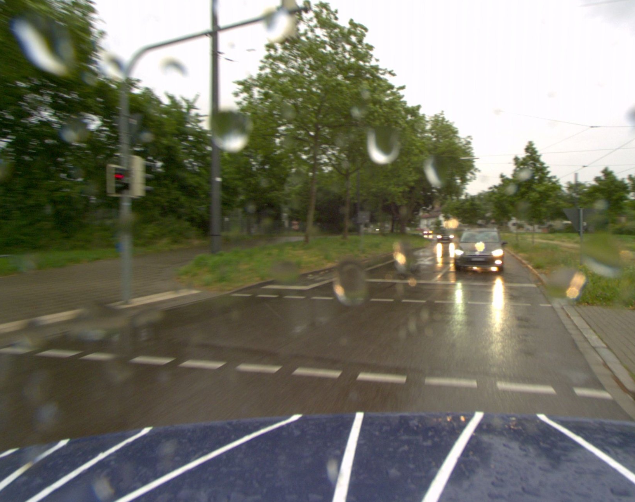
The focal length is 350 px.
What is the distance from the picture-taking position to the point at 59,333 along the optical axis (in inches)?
260

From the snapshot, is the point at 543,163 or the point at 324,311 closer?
the point at 324,311

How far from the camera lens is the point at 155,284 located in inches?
423

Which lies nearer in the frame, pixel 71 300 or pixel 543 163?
pixel 71 300

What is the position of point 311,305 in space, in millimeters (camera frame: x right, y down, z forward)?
(-79, 1222, 8100)

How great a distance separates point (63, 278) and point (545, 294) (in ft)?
44.7

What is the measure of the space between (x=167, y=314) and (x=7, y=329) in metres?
2.41

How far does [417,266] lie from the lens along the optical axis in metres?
16.1

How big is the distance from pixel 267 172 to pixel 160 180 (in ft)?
31.6

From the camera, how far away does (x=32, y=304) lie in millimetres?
8584

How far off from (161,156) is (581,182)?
254 ft

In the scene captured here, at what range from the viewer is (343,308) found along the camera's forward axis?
25.2 feet

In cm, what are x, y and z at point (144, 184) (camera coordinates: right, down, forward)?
(-360, -143, 800)

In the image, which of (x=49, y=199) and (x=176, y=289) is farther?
(x=49, y=199)

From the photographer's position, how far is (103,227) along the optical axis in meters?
19.4

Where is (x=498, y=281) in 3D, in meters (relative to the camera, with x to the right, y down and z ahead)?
(5.91, 0.98, 10.85)

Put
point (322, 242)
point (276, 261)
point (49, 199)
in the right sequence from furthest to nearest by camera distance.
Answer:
point (322, 242) → point (49, 199) → point (276, 261)

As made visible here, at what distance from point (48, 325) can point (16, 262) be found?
762 centimetres

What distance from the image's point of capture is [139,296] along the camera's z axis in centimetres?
941

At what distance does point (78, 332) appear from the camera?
6634 mm

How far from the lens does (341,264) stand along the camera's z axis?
644 inches

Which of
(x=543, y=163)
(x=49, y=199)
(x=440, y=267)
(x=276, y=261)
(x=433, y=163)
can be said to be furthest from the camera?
(x=433, y=163)

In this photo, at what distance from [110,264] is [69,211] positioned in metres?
5.05
